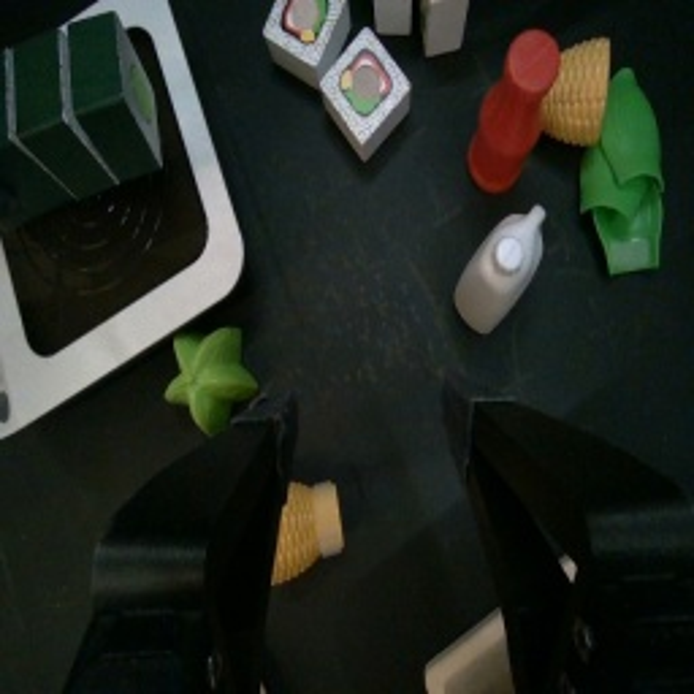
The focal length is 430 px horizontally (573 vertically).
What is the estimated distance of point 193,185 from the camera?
0.258 meters

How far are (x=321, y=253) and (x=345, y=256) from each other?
0.016 metres

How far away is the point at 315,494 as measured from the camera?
0.233 meters

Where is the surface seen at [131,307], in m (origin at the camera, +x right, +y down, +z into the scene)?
(-0.125, -0.018, 0.246)

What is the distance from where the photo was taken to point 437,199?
10.64 inches

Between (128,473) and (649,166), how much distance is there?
337 mm

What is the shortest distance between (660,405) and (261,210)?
0.256m

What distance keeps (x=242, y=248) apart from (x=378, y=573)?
161 millimetres

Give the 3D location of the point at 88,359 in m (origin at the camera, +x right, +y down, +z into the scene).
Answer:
(-0.151, 0.005, 0.246)

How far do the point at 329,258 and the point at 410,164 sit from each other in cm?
7.0

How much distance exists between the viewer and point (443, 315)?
0.856ft

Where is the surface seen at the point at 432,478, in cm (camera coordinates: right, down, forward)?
(5.0, 5.7, 25.0)

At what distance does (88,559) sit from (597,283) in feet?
1.122

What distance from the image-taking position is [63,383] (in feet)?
0.808

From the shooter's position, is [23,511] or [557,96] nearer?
[557,96]

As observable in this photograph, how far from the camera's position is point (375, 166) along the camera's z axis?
27.8cm

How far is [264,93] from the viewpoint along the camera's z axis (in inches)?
11.62

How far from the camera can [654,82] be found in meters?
0.261

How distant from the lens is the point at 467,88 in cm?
27.7

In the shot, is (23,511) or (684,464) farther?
(23,511)
